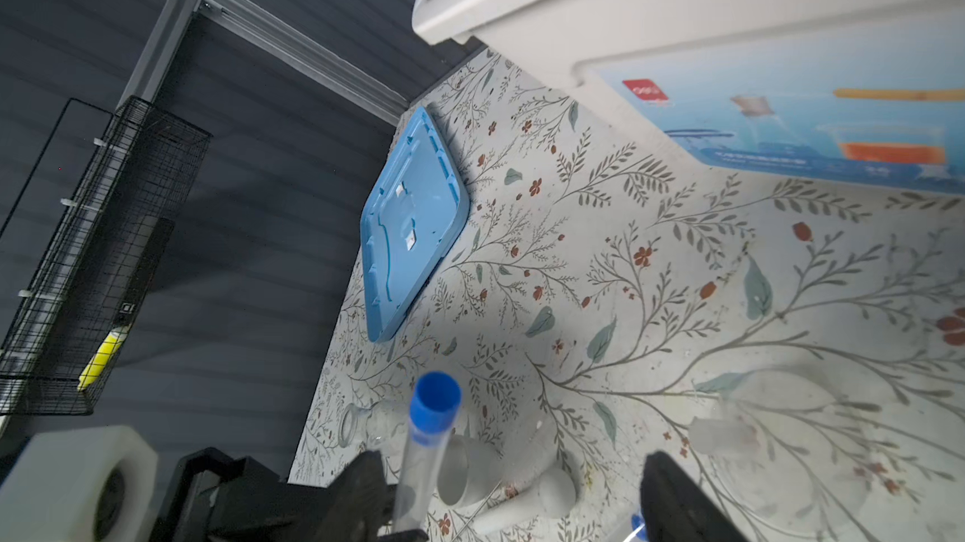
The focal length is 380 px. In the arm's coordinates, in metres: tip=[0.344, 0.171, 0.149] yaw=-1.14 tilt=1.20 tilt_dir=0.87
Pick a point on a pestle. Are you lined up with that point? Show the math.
Pestle: at (536, 499)
Spot straight below the gripper: (727, 481)
Gap right in the picture ≈ -0.107 m
Gap up in the picture ≈ -0.006 m
Picture right, in the arm's axes = (cos(yaw), sin(yaw)) = (cos(-1.14), sin(-1.14)) = (0.418, -0.909)
Picture up, in the arm's axes = (-sin(yaw), cos(yaw)) = (0.909, 0.418)
Move = gap right × picture right + gap up × picture up = -0.107 × (0.418, -0.909) + (-0.006) × (0.909, 0.418) = (-0.050, 0.095) m
Target = tip + move = (0.344, 0.171) + (-0.050, 0.095) = (0.294, 0.266) m
Distance to move = √((-0.050)² + 0.095²) = 0.107 m
Lined up (within 0.02 m)? 0.107 ≥ 0.02, so no
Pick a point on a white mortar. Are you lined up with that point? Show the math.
White mortar: at (460, 477)
Spot straight below the gripper: (727, 481)
Gap right in the picture ≈ -0.169 m
Gap up in the picture ≈ 0.007 m
Picture right, in the arm's axes = (cos(yaw), sin(yaw)) = (cos(-1.14), sin(-1.14)) = (0.418, -0.909)
Picture up, in the arm's axes = (-sin(yaw), cos(yaw)) = (0.909, 0.418)
Move = gap right × picture right + gap up × picture up = -0.169 × (0.418, -0.909) + 0.007 × (0.909, 0.418) = (-0.064, 0.157) m
Target = tip + move = (0.344, 0.171) + (-0.064, 0.157) = (0.280, 0.328) m
Distance to move = √((-0.064)² + 0.157²) = 0.170 m
Lined up (within 0.02 m)? 0.170 ≥ 0.02, so no
